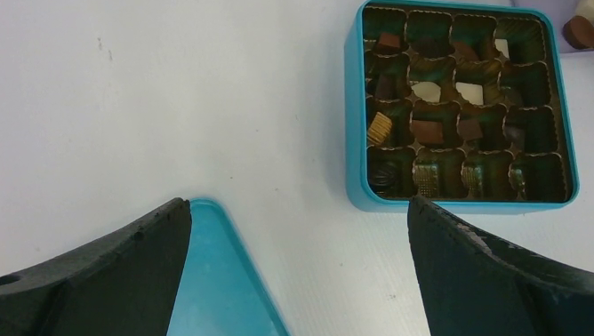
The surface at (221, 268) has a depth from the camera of 12.9 inches.
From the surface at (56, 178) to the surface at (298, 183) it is 8.3 inches.
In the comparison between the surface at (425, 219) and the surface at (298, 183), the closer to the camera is the surface at (425, 219).
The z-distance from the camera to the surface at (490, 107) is 13.4 inches.
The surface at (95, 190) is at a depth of 13.2 inches.
